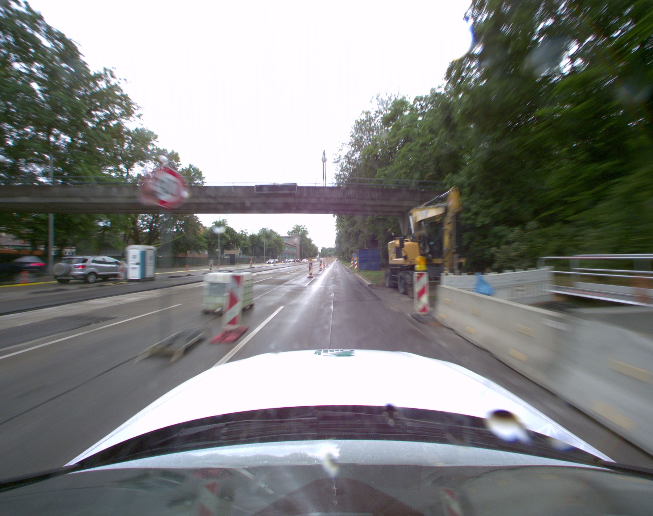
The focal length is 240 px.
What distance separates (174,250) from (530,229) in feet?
148

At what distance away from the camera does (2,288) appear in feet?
39.2

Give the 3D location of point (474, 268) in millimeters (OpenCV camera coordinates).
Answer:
(8361, 692, 14277)

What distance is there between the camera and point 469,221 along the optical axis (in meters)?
12.2

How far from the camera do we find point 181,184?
386 cm

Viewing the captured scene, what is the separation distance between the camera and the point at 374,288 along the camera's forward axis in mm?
13361

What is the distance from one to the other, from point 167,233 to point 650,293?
47.7m

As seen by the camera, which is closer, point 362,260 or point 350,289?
point 350,289

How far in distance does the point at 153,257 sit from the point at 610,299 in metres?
21.1

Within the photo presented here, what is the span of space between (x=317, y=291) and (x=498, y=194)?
34.9 feet

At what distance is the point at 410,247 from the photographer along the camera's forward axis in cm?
1057

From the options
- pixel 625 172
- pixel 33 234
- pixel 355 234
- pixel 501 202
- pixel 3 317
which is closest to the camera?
pixel 3 317

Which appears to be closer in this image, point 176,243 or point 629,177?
point 629,177

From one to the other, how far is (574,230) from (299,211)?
13.6 meters

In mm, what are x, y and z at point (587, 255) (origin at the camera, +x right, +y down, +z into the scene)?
(7443, -28, 7095)

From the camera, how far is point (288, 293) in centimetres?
1076

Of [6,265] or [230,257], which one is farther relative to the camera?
[230,257]

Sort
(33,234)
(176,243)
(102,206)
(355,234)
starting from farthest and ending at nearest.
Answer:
(355,234), (176,243), (33,234), (102,206)

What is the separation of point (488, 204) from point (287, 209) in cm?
1170

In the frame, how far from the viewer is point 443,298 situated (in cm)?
588

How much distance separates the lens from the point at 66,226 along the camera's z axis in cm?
2330

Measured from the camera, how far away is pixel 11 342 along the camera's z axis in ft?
15.3

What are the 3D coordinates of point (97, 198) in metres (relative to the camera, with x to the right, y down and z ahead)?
(-14.01, -3.43, 14.64)
